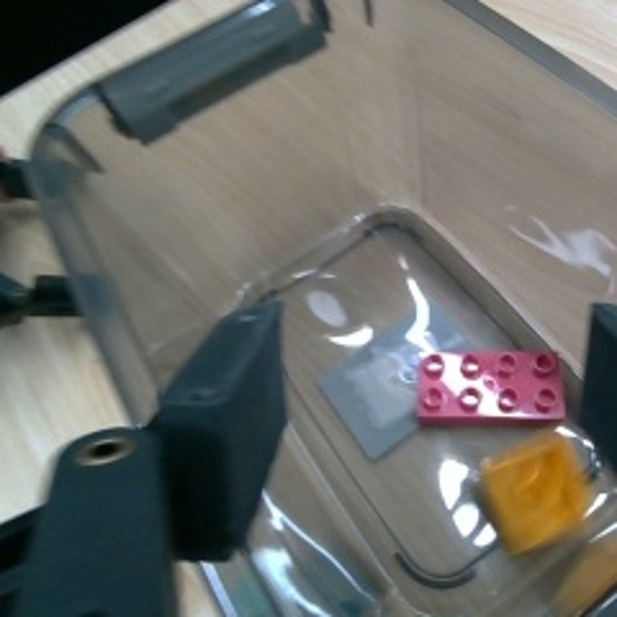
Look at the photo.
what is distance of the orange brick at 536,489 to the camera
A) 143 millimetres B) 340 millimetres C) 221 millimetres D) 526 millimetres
C) 221 millimetres
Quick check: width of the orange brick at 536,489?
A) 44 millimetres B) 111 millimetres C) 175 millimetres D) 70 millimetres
A) 44 millimetres
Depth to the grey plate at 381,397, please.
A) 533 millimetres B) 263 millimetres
B) 263 millimetres
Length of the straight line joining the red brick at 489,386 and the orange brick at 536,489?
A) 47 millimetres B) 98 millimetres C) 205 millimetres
A) 47 millimetres
